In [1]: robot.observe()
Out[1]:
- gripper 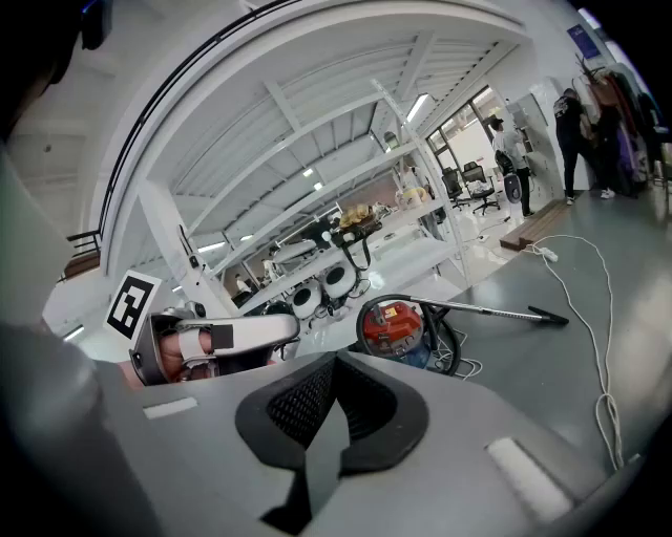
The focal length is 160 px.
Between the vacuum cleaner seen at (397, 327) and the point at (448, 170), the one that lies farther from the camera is the point at (448, 170).
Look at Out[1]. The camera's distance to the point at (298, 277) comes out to 1.1 metres.
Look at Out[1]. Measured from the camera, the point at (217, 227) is 1.4 metres away.
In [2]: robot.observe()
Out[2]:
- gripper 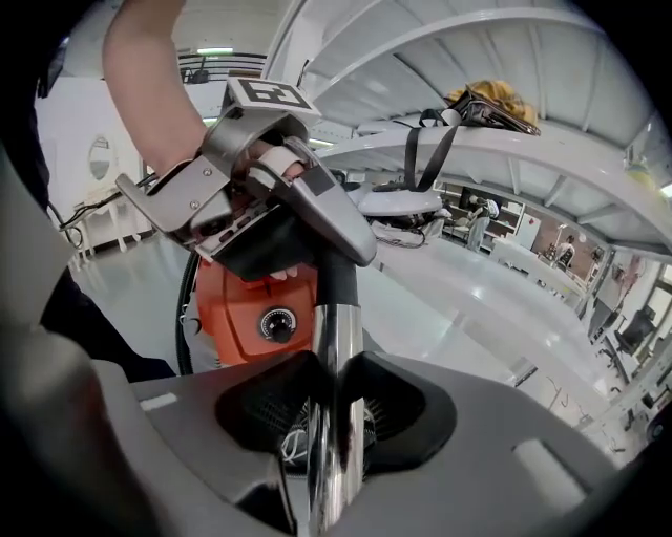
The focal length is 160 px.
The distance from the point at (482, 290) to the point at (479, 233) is 4.1 metres.
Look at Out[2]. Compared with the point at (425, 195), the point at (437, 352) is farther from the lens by 0.1 metres.
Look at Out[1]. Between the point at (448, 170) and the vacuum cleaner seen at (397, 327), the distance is 5.3 metres.
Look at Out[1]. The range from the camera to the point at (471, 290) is 1.0 metres.
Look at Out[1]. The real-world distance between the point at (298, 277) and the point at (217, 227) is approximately 1.1 metres.
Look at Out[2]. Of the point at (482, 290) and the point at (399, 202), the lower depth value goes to the point at (482, 290).
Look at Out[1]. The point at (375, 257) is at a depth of 1.8 metres.
